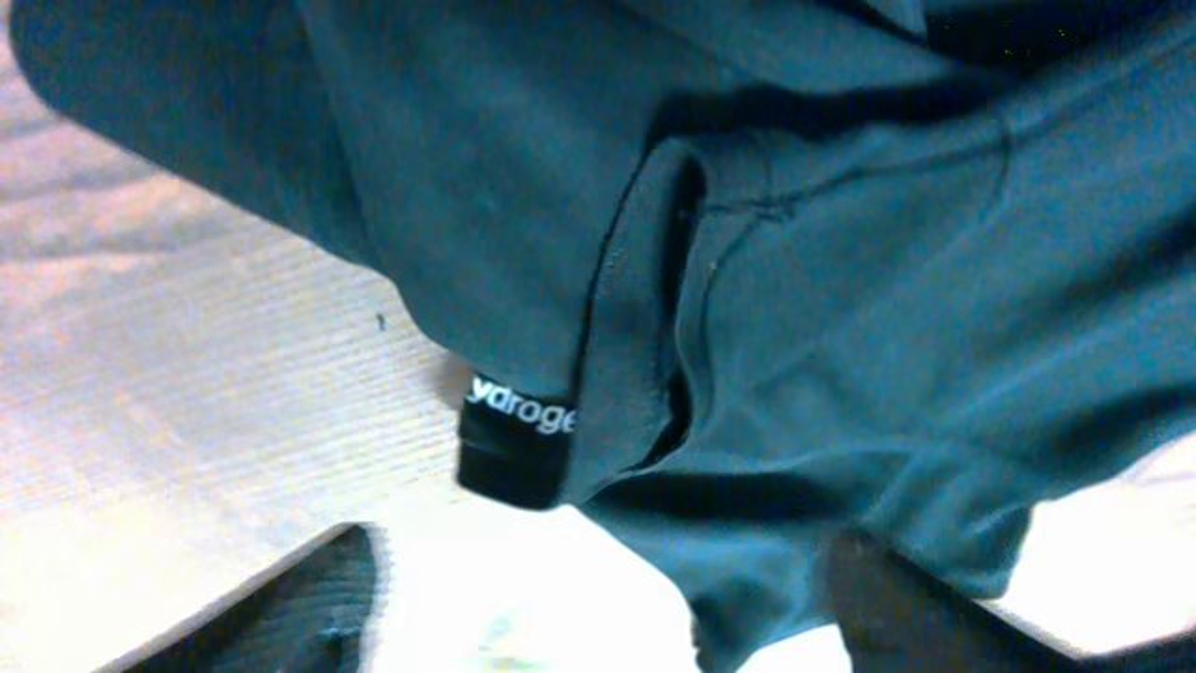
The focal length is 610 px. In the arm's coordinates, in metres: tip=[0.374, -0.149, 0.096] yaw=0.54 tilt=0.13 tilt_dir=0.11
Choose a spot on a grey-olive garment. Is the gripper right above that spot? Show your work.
Grey-olive garment: pixel (787, 230)
Going straight down, the gripper lands at: (571, 351)
Offset right in the image ≈ 0.049 m
Offset up in the image ≈ 0.030 m
Image right, in the arm's axes = (cos(yaw), sin(yaw)) = (cos(0.54), sin(0.54)) = (0.858, 0.514)
Image up, in the arm's axes = (-sin(yaw), cos(yaw)) = (-0.514, 0.858)
Move = offset right × image right + offset up × image up = 0.049 × (0.858, 0.514) + 0.030 × (-0.514, 0.858) = (0.027, 0.051) m
New position = tip + move = (0.374, -0.149) + (0.027, 0.051) = (0.401, -0.098) m
Length of the move = √(0.027² + 0.051²) = 0.058 m
Lined up (within 0.02 m)? 0.058 ≥ 0.02, so no
